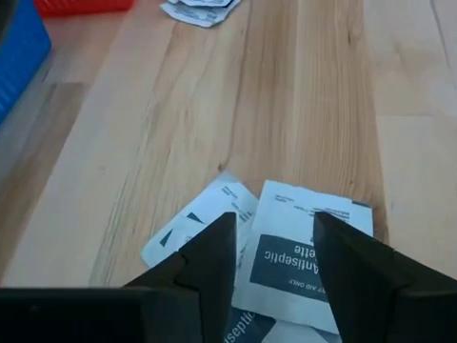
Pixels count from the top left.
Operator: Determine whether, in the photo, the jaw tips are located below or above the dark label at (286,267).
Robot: above
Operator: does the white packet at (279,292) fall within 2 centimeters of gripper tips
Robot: no
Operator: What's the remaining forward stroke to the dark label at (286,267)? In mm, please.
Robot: approx. 11 millimeters
